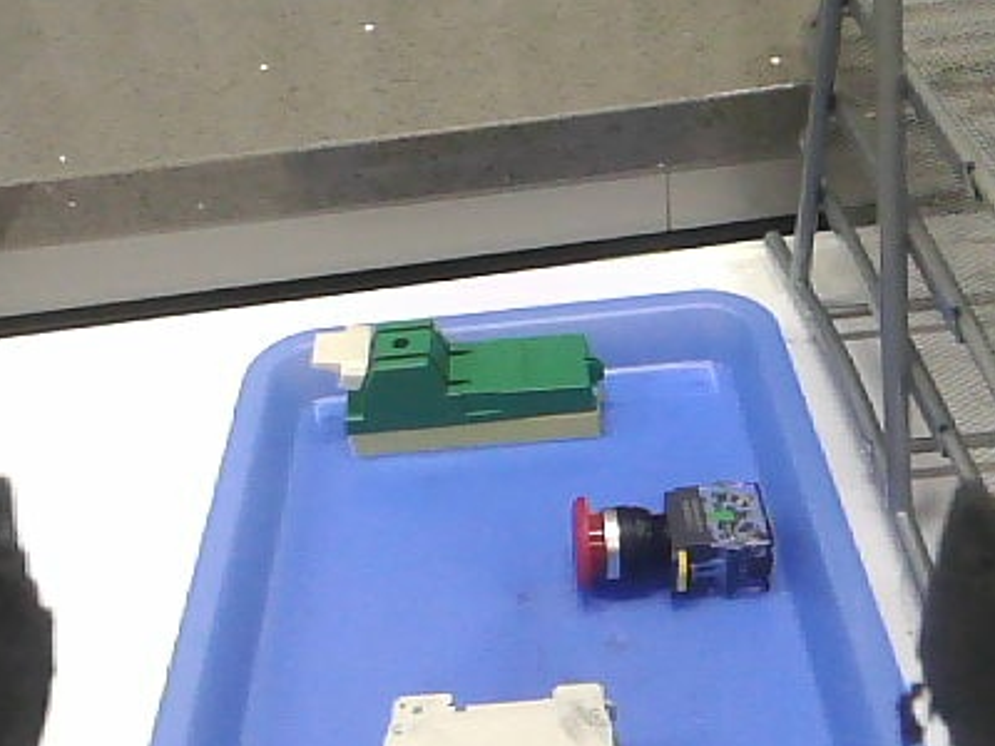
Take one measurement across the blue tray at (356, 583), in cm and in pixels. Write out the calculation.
Physical size ≈ 25.5 cm
Opposite edges: (185, 621), (879, 621)
Size in pixels = 879 − 185 = 694 px
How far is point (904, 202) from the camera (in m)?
0.438
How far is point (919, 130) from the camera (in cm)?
45.2
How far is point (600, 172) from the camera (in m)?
0.658
